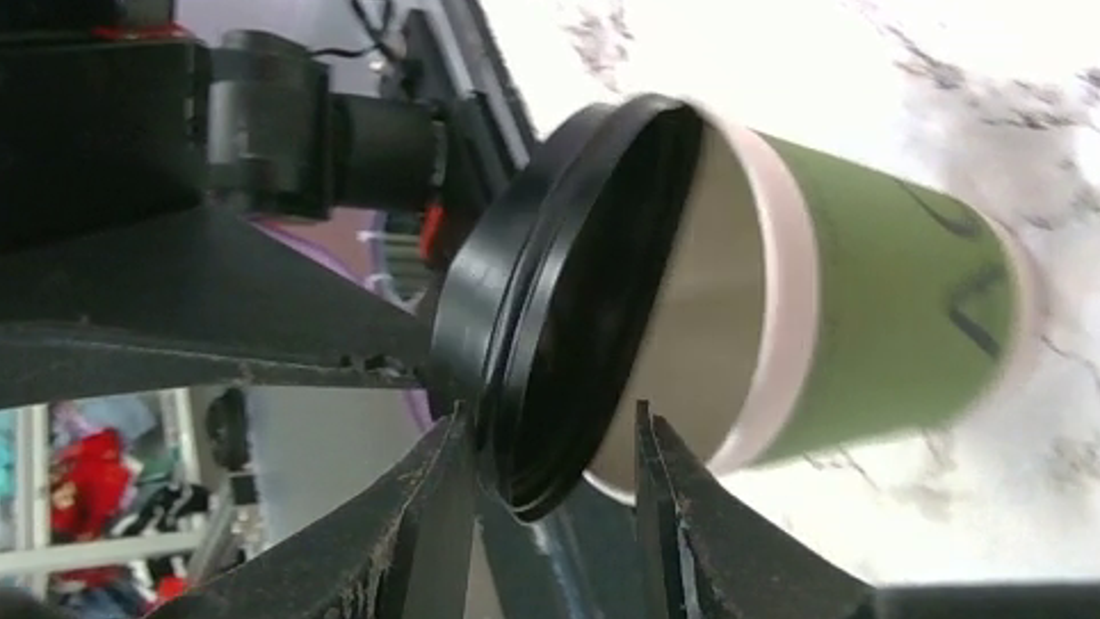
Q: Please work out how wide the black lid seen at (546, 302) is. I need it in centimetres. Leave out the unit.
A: 3.6
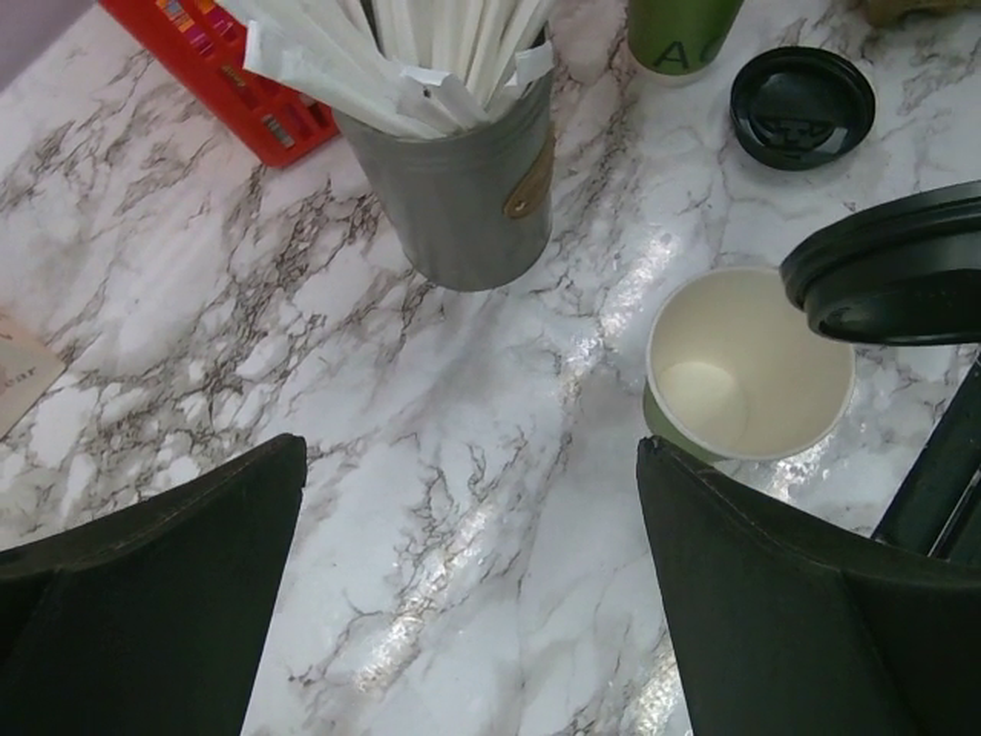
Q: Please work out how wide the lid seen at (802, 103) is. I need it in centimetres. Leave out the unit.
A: 9.0
